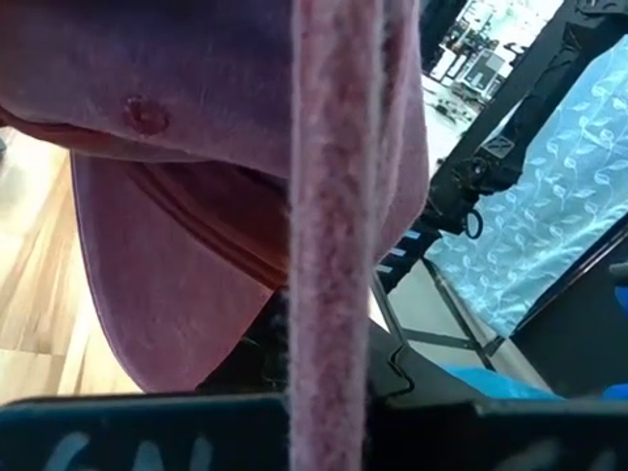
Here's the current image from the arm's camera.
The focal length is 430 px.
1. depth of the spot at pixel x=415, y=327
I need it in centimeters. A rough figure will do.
The depth is 213 cm.
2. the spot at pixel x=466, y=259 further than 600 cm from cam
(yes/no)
No
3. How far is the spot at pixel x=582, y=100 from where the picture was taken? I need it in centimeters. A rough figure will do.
Close to 215 cm.
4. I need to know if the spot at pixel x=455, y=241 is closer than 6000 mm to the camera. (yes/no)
Yes
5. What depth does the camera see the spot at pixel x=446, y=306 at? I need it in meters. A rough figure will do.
Around 2.47 m.
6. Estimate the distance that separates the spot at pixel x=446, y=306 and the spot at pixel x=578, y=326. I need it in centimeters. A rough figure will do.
I'd say 63 cm.
